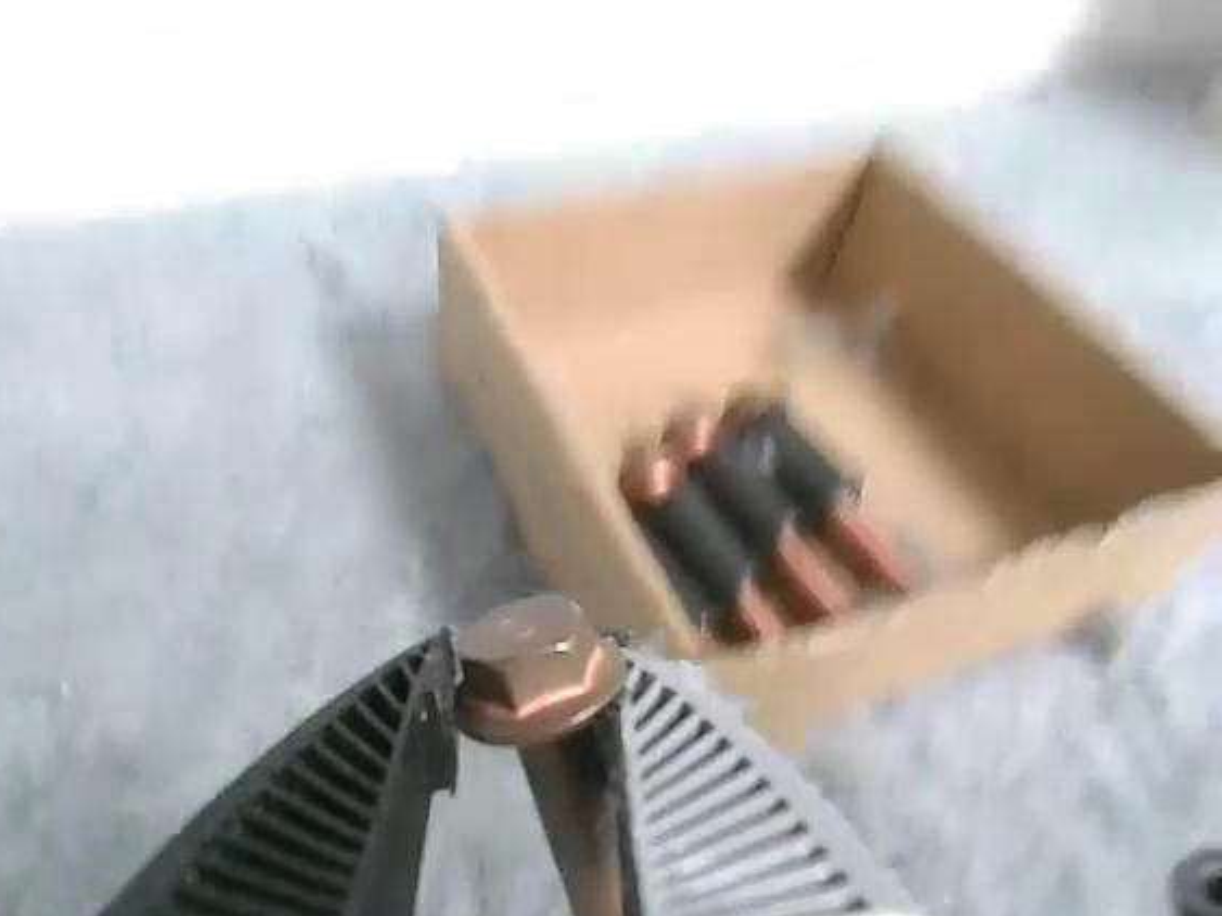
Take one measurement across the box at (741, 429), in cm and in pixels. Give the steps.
True span ≈ 15.8 cm
Edge pixels: (520, 525), (1062, 291)
Span in the image = sqrt((1062 - 520)^2 + (525 - 291)^2) = 590 px
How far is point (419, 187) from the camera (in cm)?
39.6
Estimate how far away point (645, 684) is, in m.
0.11
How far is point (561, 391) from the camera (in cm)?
31.2
